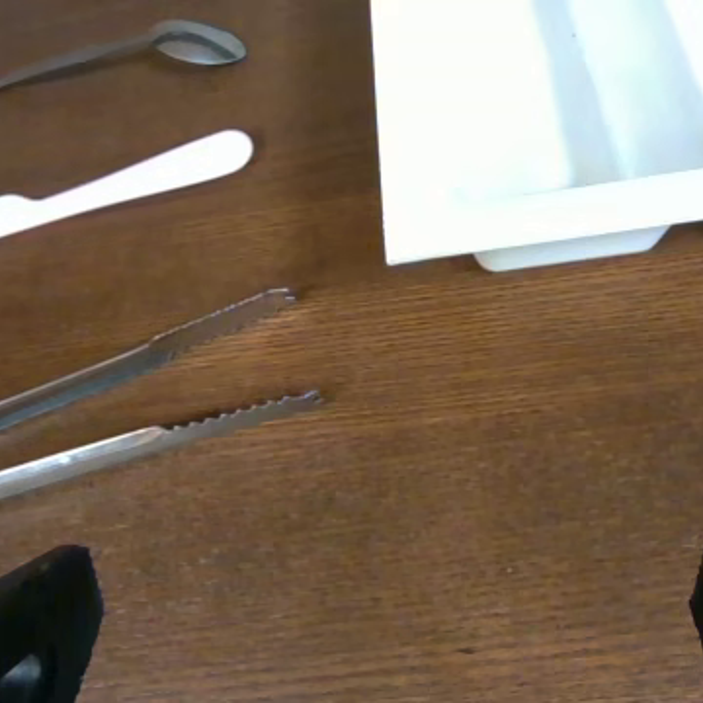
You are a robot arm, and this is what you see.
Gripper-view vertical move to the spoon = up
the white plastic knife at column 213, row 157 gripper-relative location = 3.0 in left, 1.2 in up, 7.6 in forward
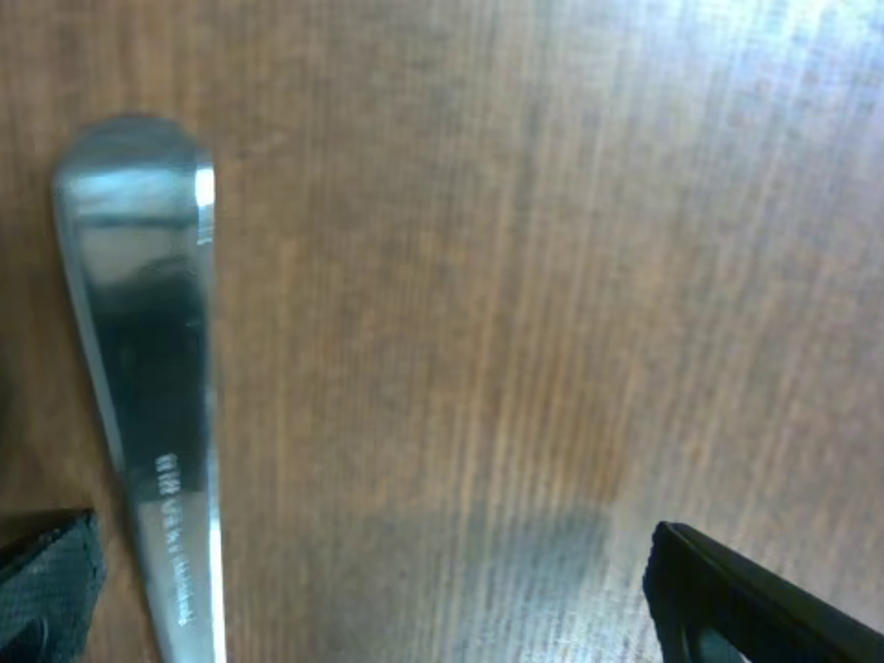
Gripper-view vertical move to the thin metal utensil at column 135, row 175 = up
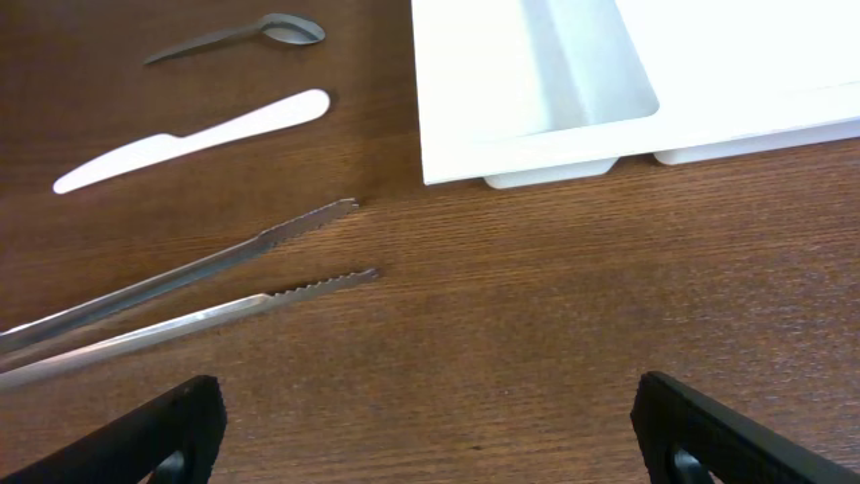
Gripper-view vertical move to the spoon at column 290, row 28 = up
